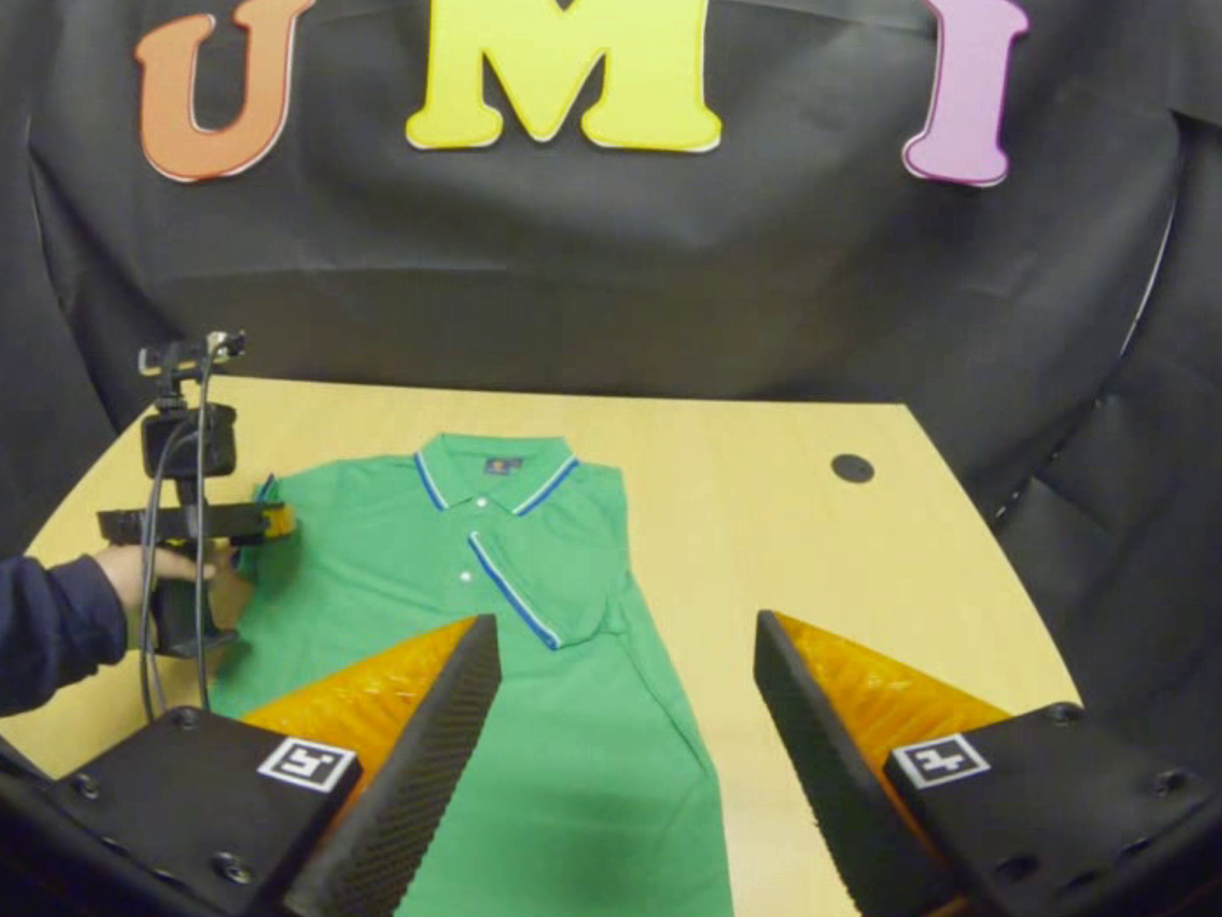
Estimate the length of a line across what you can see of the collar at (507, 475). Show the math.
True size: about 15.9 cm
Opposite edges: (419, 472), (563, 478)
Apparent size = sqrt((563 - 419)^2 + (478 - 472)^2) = 144 px
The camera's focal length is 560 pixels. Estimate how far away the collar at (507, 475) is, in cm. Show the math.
Distance from the camera = focal length * true size / apparent size = 560 * 15.9 / 144 = 61.8 cm
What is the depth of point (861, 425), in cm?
71.4
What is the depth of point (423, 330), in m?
0.686
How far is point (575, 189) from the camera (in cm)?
59.1
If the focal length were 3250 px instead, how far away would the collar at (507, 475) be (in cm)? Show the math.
Distance from the camera = focal length * true size / apparent size = 3250 * 15.9 / 144 = 358.9 cm
